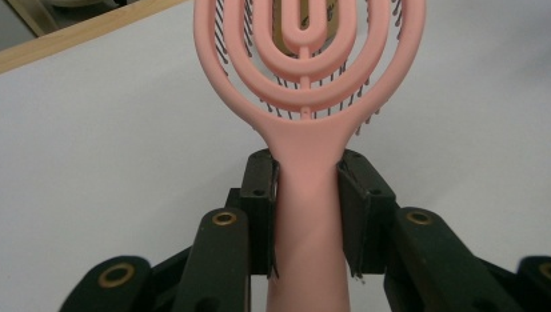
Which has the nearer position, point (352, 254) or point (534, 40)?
point (352, 254)

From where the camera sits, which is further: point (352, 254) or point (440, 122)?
point (440, 122)

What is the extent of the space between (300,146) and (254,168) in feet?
0.048

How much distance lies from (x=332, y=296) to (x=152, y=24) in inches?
13.74

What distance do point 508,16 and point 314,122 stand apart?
12.71 inches

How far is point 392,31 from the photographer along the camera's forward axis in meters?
0.284

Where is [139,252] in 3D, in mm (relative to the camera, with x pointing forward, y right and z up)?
(177, -84, -60)

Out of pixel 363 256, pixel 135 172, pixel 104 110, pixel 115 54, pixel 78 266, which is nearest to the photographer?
pixel 363 256

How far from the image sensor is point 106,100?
259 millimetres

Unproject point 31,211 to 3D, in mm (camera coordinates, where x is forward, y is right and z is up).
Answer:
(199, -170, -39)

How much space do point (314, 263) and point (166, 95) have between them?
0.225 meters

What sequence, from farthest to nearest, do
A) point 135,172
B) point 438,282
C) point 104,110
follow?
1. point 104,110
2. point 135,172
3. point 438,282

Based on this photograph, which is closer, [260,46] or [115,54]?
[260,46]

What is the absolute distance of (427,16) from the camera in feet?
0.963

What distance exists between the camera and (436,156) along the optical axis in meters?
0.199

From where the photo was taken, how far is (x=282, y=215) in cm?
8.1

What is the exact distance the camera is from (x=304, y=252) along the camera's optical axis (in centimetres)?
7.9

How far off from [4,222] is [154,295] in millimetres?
209

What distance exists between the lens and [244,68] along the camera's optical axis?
0.083m

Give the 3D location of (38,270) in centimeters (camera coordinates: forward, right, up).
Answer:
(17.5, -14.5, -7.0)

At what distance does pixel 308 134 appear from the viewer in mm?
81

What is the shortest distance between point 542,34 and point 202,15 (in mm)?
326

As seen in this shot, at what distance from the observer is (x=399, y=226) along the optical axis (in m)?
0.065
